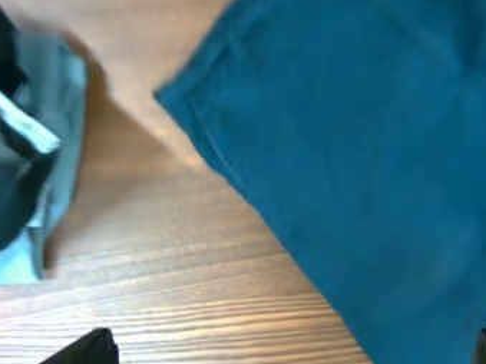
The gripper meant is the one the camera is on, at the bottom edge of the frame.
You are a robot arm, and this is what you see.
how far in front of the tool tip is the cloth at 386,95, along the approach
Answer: 346 mm
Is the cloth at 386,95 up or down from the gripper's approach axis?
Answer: down
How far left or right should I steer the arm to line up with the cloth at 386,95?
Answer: 79 mm right
